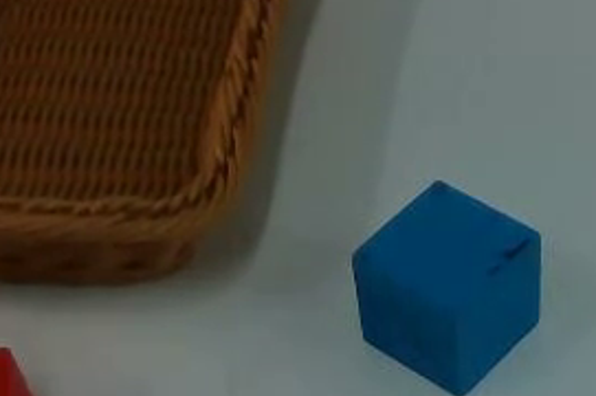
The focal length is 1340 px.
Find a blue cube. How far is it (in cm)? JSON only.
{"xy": [449, 284], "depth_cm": 46.8}
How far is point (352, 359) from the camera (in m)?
0.513
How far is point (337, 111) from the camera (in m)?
0.609
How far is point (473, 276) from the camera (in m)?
0.469
